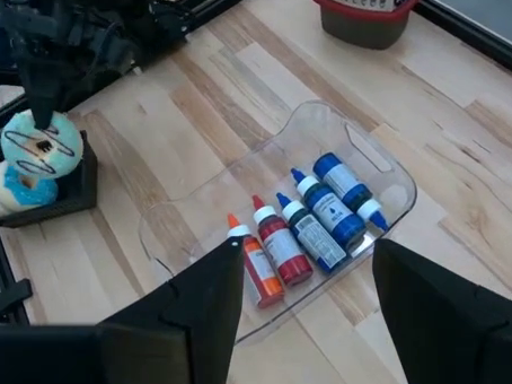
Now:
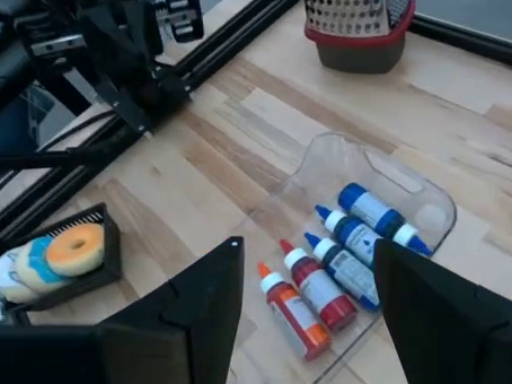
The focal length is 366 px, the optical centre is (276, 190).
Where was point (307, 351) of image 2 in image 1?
[261, 300]
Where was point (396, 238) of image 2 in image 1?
[360, 211]
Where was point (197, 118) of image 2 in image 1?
[190, 62]
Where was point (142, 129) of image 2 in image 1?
[132, 63]
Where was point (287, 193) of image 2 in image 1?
[266, 152]
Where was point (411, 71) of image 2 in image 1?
[407, 53]
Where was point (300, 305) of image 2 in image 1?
[261, 258]
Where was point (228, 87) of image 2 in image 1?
[226, 36]
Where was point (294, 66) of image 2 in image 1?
[295, 25]
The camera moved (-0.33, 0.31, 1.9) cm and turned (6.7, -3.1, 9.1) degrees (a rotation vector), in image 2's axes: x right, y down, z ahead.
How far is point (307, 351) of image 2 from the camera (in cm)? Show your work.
Same point in image 1: (261, 300)
Lens distortion: small
Corrected for the turn = (261, 300) rotated by (-6.7, 3.1, -9.1) degrees = (302, 348)
Disparity in x = 302 - 307 = -5 px, too small to triangulate
Depth by eye ≈ 36.7 cm
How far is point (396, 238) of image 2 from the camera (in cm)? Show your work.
Same point in image 1: (360, 211)
Lens distortion: small
Corrected for the turn = (360, 211) rotated by (-6.7, 3.1, -9.1) degrees = (388, 239)
Disparity in x = 388 - 396 = -8 px, too small to triangulate
Depth by eye ≈ 40.2 cm
